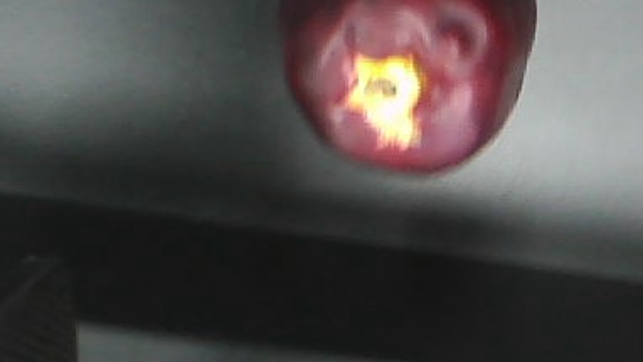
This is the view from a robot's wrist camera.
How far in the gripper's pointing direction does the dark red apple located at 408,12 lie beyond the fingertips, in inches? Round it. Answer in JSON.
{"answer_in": 4}
